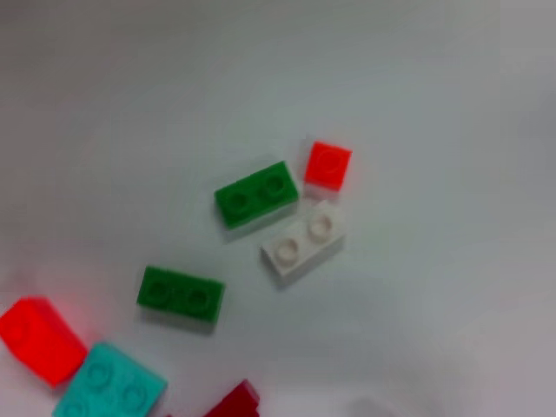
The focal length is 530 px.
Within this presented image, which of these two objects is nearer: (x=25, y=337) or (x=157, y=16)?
(x=25, y=337)

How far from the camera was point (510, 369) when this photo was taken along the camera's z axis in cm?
20.4

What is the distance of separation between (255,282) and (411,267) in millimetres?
62

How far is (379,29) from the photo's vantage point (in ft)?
0.74

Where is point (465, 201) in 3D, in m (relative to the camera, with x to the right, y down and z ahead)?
(0.077, -0.004, 0.214)

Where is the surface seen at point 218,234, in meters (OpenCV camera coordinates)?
(-0.022, 0.009, 0.216)

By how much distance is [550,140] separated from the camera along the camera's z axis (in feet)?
0.71

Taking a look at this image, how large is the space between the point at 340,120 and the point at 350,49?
0.03 metres

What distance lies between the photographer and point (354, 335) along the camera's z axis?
0.21 meters

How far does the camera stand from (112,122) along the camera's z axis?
0.733 feet

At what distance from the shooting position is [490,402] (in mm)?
203

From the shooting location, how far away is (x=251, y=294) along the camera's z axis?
21.2 cm

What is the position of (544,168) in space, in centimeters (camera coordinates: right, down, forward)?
(10.9, -1.8, 21.4)

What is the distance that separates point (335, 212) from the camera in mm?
206

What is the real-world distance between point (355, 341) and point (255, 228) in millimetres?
60

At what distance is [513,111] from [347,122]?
6.7cm

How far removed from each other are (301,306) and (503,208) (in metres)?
0.09

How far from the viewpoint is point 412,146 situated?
0.714ft

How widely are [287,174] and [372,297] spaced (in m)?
0.06
